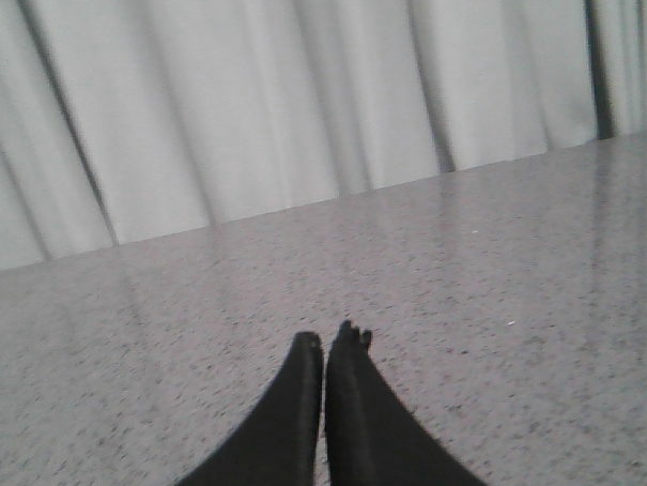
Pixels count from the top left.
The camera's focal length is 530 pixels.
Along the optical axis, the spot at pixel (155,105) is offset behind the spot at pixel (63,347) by fifteen centimetres.
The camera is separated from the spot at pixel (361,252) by forty-six centimetres.
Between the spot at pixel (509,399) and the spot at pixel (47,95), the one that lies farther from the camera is the spot at pixel (47,95).
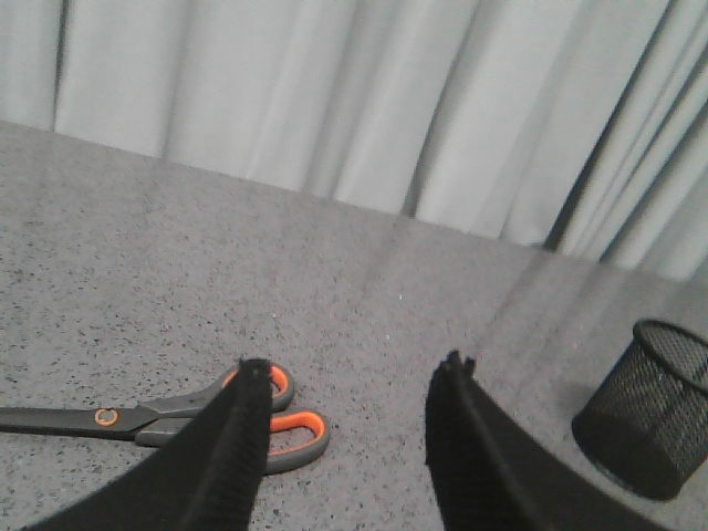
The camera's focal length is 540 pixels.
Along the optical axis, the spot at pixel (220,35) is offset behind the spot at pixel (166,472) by forty-seven centimetres.
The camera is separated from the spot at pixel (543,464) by eight centimetres.
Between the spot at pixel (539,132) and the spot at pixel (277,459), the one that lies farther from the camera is the spot at pixel (539,132).
